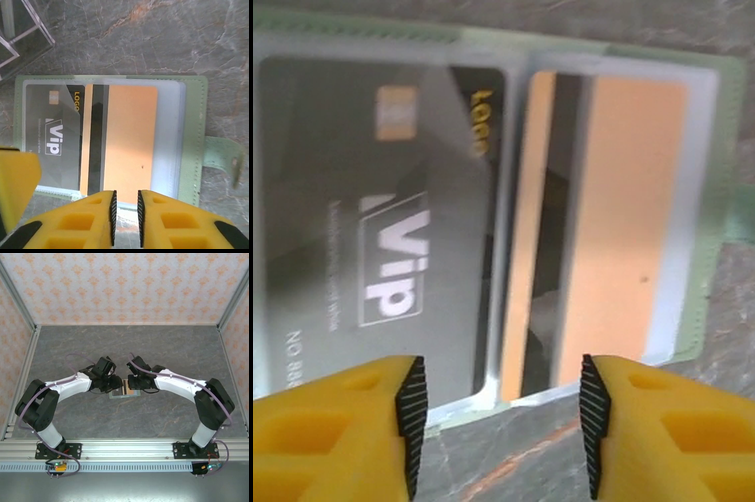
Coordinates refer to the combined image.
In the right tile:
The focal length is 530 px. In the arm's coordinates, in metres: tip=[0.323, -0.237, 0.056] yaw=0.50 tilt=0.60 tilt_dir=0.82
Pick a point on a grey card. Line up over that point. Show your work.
Grey card: at (369, 251)
Where the gripper would land: (410, 291)
Gap right in the image: about -0.009 m
Gap up in the image: about 0.011 m
Image right, in the arm's axes = (cos(yaw), sin(yaw)) = (cos(0.50), sin(0.50)) = (0.878, 0.479)
Image up, in the arm's axes = (-sin(yaw), cos(yaw)) = (-0.479, 0.878)
Move = gap right * image right + gap up * image up = -0.009 * (0.878, 0.479) + 0.011 * (-0.479, 0.878) = (-0.013, 0.005) m
Target = tip + move = (0.323, -0.237) + (-0.013, 0.005) = (0.310, -0.232) m
Length of the move = sqrt((-0.013)^2 + 0.005^2) = 0.014 m
Lined up before moving (within 0.02 m)? 0.014 < 0.02, so yes
